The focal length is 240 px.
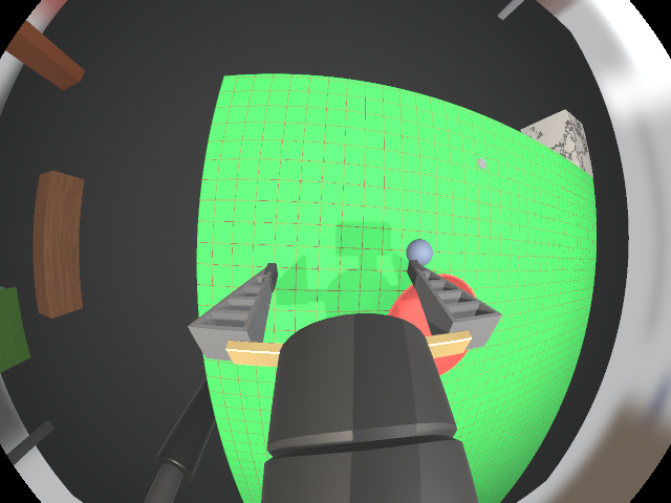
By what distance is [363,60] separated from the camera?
3.281 feet

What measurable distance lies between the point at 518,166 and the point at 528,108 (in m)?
1.67

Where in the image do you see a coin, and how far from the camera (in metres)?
[481,163], 0.349 metres

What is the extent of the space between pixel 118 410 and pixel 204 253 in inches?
66.86

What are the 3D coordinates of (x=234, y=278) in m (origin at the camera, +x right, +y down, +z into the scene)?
(-0.136, 0.036, 0.302)

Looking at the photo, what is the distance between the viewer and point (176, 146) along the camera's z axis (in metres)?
0.89

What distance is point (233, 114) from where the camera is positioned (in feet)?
0.96

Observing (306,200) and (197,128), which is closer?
(306,200)

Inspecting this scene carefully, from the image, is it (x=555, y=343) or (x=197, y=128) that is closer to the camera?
(x=555, y=343)

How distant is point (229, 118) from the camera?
0.954ft

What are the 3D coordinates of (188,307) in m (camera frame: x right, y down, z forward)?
(-0.668, 0.254, 0.931)

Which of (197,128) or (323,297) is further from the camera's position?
(197,128)

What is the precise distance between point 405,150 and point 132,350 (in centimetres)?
147.4

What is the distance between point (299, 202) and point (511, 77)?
209.5 centimetres

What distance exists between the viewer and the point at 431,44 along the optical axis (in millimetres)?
1055

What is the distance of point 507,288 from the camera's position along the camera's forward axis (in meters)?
0.37

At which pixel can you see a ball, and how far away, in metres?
(419, 252), 0.300 metres

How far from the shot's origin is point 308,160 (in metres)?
0.31

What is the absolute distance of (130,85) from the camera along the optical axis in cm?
80.7
